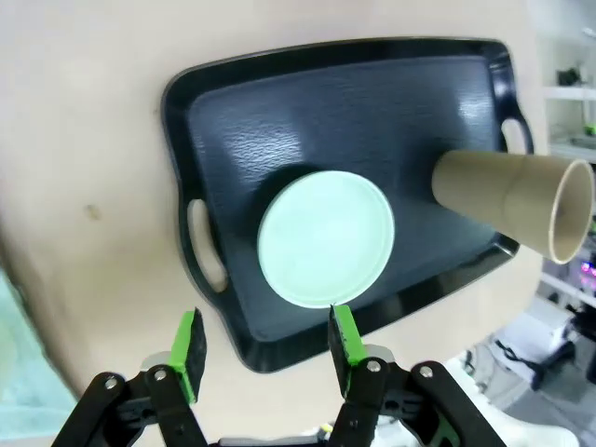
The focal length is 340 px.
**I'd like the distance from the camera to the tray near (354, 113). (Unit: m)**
0.30

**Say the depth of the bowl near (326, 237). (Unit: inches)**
11

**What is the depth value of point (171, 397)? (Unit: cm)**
9

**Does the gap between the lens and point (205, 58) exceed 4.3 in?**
Yes.

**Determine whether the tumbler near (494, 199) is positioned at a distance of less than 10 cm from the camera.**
No.

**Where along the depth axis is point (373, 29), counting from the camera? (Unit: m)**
0.28

